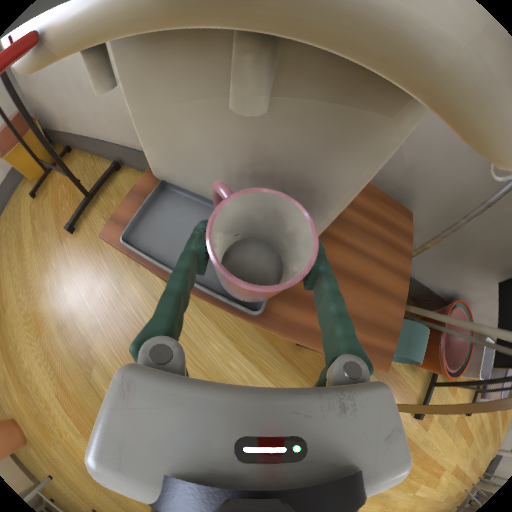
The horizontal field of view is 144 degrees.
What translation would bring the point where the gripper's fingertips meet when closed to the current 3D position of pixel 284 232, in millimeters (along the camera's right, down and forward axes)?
(25, -14, 14)

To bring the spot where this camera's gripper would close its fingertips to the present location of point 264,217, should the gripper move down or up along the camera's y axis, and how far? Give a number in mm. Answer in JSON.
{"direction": "up", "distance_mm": 27}

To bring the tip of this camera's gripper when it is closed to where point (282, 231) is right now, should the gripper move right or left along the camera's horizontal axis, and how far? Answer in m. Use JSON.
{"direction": "right", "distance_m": 0.023}

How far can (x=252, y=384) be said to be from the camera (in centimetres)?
57.9

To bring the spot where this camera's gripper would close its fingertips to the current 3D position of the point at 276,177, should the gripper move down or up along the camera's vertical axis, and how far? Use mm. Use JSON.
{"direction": "up", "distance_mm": 66}

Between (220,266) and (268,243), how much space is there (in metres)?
0.11

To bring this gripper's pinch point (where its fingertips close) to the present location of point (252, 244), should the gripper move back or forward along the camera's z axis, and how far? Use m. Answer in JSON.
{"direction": "forward", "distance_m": 0.050}

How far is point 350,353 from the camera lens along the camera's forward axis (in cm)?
8.0

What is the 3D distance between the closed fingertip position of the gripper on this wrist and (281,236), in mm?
34

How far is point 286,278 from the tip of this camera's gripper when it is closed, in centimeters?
4.2

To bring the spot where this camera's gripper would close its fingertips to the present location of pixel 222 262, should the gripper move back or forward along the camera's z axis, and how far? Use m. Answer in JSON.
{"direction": "forward", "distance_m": 0.039}

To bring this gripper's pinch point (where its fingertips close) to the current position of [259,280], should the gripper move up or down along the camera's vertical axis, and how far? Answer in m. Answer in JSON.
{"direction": "down", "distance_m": 0.035}

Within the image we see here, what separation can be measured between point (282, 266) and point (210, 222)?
0.364 ft

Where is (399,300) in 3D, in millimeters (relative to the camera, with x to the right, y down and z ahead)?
(246, 76, 282)

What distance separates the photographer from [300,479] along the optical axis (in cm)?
2.7

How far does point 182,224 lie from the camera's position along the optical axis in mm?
274

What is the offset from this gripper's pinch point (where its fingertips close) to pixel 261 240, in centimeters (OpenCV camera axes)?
(0.4, -0.9, 5.3)

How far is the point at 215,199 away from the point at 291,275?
3.98 inches

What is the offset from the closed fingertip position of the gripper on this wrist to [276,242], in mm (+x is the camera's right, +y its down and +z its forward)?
(20, -6, 40)

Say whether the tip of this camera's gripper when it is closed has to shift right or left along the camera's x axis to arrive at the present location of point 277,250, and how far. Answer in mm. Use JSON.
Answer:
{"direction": "right", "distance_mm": 22}
